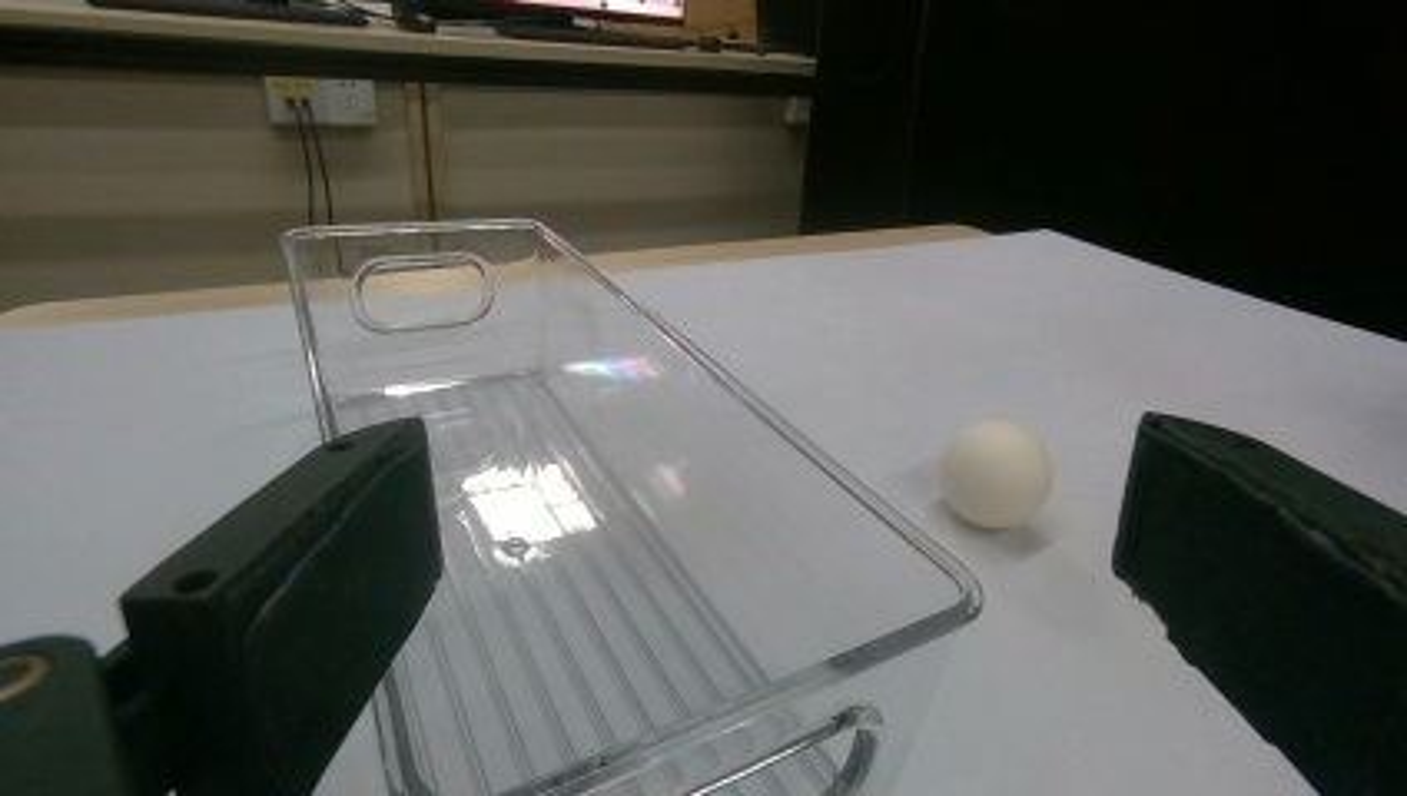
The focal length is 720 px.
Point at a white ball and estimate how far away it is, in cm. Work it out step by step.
Location: (993, 465)
Endpoints: (940, 475), (1053, 475)
Apparent size = 1053 − 940 = 113 px
True size ≈ 3.9 cm
Depth = focal length × true size / apparent size = 720 × 3.9 / 113 = 24.8 cm
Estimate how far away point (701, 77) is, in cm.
154.6
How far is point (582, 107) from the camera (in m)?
1.58
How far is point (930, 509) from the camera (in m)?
0.28
